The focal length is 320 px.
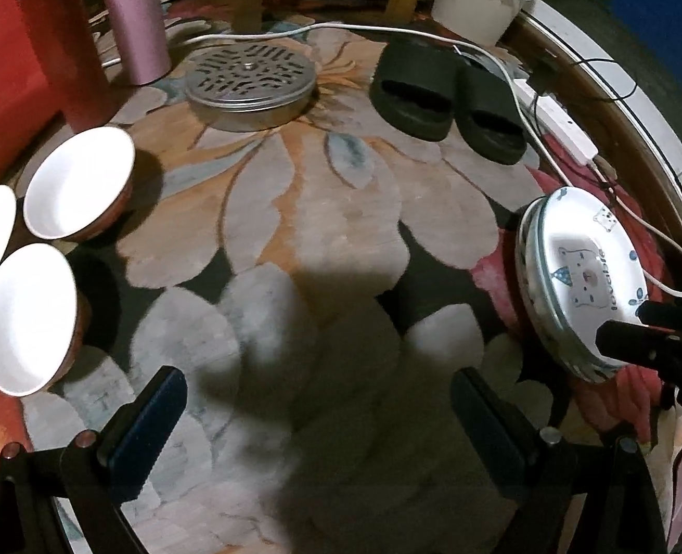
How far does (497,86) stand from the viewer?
12.74 inches

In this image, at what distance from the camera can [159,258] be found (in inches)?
8.50

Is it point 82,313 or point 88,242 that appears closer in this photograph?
point 82,313

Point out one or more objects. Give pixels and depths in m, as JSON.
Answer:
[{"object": "flowered rug", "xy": [313, 223], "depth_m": 0.252}]

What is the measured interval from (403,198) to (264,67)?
7.82 inches

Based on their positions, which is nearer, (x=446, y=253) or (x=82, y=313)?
(x=82, y=313)

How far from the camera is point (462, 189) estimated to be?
0.30 meters

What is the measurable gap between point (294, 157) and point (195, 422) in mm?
231

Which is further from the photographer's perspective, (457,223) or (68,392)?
(457,223)

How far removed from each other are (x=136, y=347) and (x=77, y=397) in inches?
2.65

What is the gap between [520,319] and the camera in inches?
10.11

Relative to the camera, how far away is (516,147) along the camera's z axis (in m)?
0.33

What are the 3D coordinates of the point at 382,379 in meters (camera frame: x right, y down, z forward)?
(0.029, 0.072, 0.215)

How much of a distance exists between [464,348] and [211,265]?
20.5cm

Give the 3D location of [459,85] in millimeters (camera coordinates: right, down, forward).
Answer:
(149, -234, 323)

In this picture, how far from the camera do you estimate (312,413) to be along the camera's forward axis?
0.20m

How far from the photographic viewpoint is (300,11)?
0.41 metres

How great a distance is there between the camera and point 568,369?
21.3cm
